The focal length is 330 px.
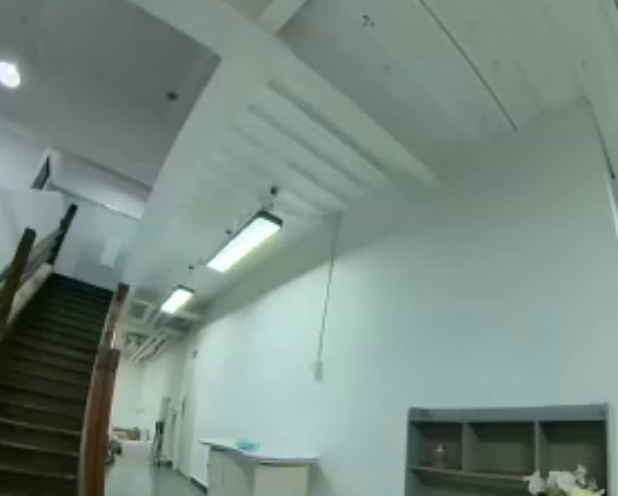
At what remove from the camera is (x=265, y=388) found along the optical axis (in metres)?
2.832

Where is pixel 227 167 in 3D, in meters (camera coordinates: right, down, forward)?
(-0.595, -0.581, 2.667)

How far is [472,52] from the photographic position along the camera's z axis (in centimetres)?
144.7

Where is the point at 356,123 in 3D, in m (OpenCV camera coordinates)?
(0.216, -0.648, 1.795)

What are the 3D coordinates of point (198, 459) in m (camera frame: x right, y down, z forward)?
(-1.517, 2.404, 3.778)

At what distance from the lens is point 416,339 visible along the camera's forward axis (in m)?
1.608

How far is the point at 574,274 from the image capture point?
1039 millimetres

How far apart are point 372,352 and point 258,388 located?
1.481m

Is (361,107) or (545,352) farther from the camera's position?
(361,107)

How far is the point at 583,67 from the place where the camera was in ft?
4.062

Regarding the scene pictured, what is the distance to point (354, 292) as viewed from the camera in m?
2.236

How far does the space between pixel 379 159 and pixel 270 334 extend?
177.4 cm

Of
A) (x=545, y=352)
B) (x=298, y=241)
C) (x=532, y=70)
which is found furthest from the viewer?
(x=298, y=241)

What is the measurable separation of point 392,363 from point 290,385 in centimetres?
109.5

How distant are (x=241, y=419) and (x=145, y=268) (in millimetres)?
2325

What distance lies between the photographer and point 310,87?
1670 mm

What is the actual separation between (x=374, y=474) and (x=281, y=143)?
6.812ft

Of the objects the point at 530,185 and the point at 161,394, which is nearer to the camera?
the point at 530,185

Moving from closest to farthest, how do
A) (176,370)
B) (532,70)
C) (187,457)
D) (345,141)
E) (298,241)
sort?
(532,70), (345,141), (298,241), (187,457), (176,370)

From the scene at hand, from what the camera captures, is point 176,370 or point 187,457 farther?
point 176,370

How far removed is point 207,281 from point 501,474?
4.366 metres

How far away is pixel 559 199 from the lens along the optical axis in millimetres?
1249

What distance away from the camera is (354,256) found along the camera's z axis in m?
2.415
